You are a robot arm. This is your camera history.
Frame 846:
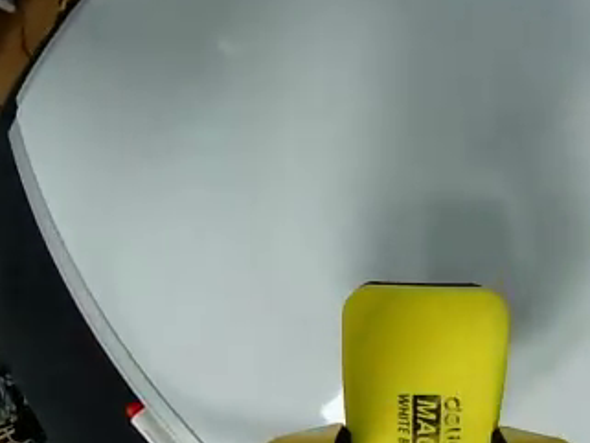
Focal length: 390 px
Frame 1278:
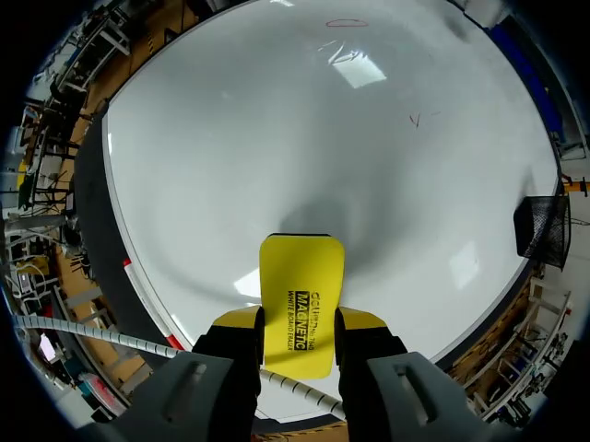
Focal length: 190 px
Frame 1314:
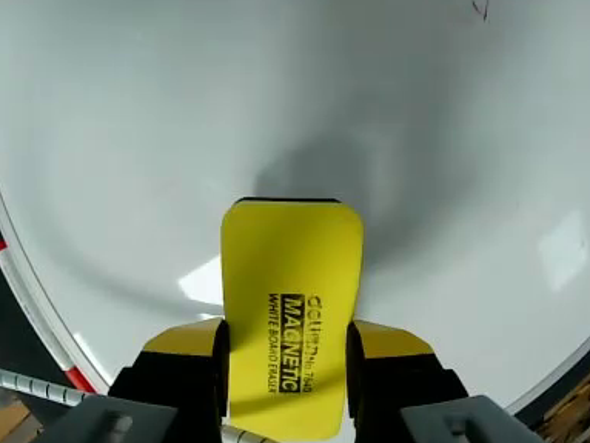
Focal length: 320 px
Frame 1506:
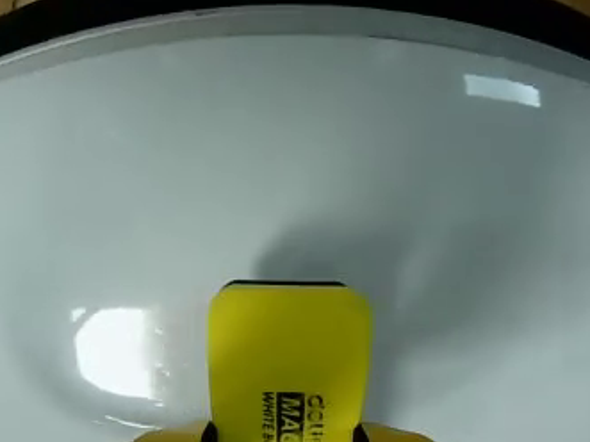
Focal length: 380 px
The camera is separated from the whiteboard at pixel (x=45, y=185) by 15 cm.
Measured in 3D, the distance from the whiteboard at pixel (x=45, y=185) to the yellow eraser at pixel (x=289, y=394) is 15 cm.
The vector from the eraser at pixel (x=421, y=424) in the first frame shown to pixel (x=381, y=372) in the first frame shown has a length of 2 cm.
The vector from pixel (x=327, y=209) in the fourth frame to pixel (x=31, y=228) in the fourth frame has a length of 14 cm.
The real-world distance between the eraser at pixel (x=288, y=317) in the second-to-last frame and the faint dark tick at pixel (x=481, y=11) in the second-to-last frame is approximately 19 cm.
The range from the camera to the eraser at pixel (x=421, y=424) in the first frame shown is 10 cm.
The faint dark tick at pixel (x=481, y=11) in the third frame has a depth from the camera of 13 cm.
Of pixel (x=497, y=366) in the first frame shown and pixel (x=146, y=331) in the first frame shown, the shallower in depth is pixel (x=497, y=366) in the first frame shown.
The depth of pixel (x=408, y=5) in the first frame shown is 17 cm.
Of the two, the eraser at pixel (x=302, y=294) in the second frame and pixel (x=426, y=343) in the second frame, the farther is pixel (x=426, y=343) in the second frame.
